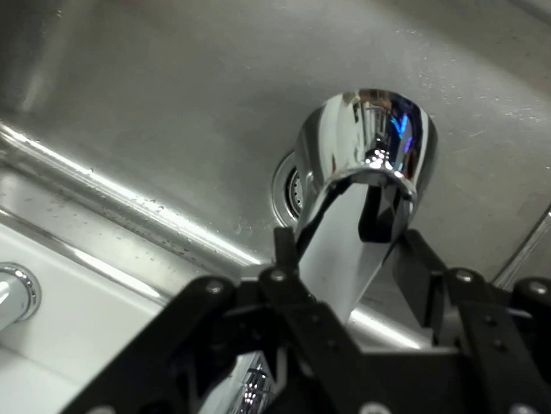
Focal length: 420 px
> Which of the spot at (x=452, y=102) and the spot at (x=158, y=364) is at the front, depth-wise?
A: the spot at (x=158, y=364) B: the spot at (x=452, y=102)
A
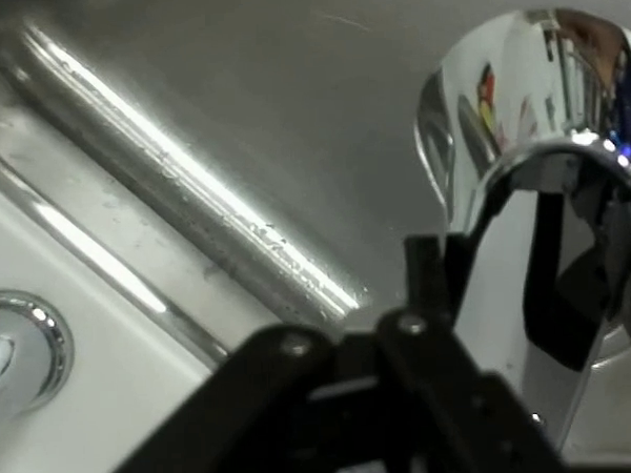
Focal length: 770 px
> Which of the spot at (x=201, y=334) and the spot at (x=231, y=286) is at the front, depth-wise?
A: the spot at (x=201, y=334) B: the spot at (x=231, y=286)
A
